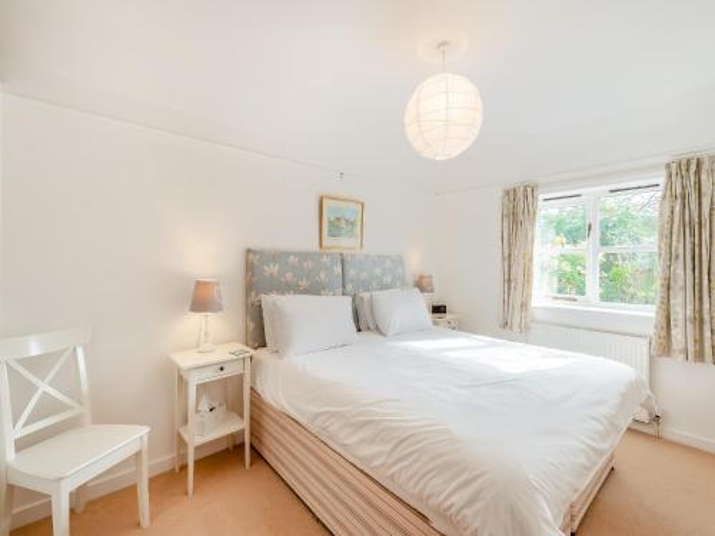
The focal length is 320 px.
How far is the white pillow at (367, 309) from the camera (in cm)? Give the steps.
Edge pixels: (362, 292), (368, 331)
Real size ~ 36.7 cm
Apparent size = sqrt((368 - 362)**2 + (331 - 292)**2) = 39 px
Distance = focal length * real size / apparent size = 320 * 36.7 / 39 = 301.1 cm
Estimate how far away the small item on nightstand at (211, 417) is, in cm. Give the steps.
Edge pixels: (205, 393), (205, 436)
Real size ~ 27.5 cm
Apparent size = 436 - 393 = 43 px
Distance = focal length * real size / apparent size = 320 * 27.5 / 43 = 204.7 cm
